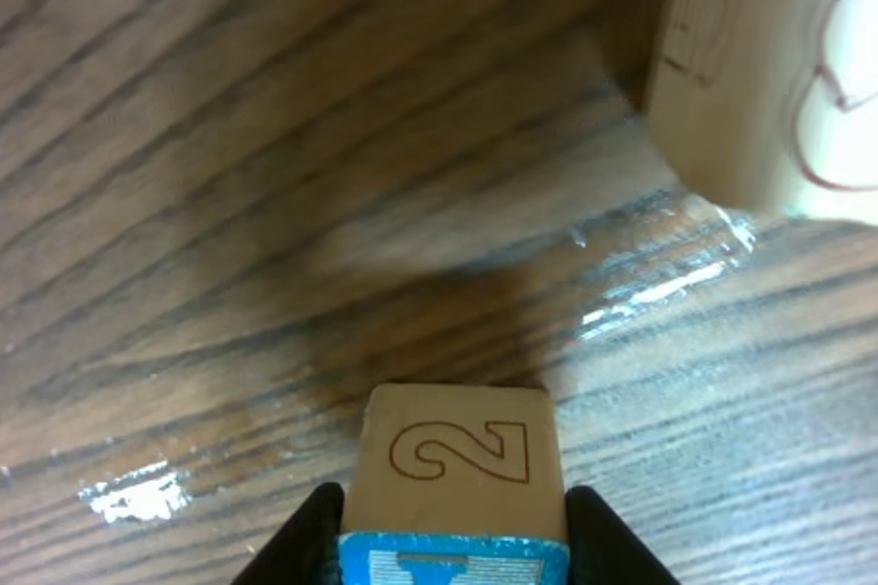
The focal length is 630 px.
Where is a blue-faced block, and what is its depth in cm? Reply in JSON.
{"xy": [454, 543], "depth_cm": 8.0}
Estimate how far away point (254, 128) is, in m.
0.088
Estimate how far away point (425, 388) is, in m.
0.106
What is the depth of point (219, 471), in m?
0.121
